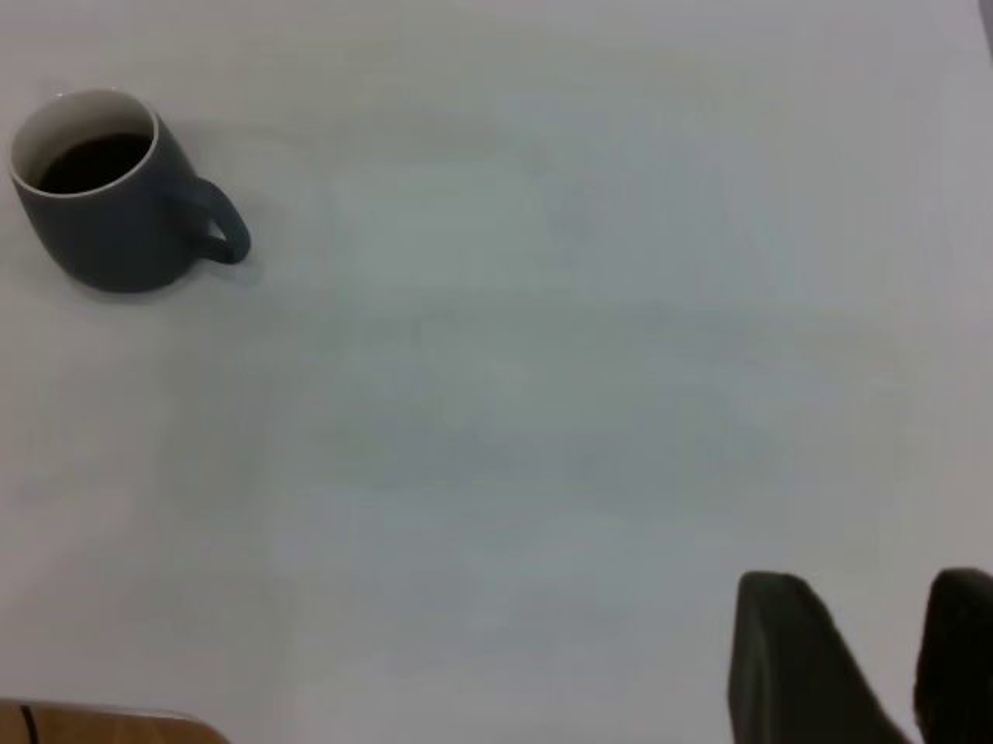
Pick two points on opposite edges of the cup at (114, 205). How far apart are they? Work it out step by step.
Physical size ≈ 9.9 cm
Opposite edges: (53, 257), (182, 149)
Size in pixels = √((182 - 53)² + (257 - 149)²) = 168 px
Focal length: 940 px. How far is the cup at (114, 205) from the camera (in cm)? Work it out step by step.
Distance = focal length · physical size / size in pixels = 940 · 9.9 / 168 = 55.4 cm
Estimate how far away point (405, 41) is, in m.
0.69
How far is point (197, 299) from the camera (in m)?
0.57
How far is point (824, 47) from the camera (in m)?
0.68
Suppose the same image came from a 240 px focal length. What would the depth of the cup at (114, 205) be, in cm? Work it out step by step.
Distance = focal length · physical size / size in pixels = 240 · 9.9 / 168 = 14.1 cm
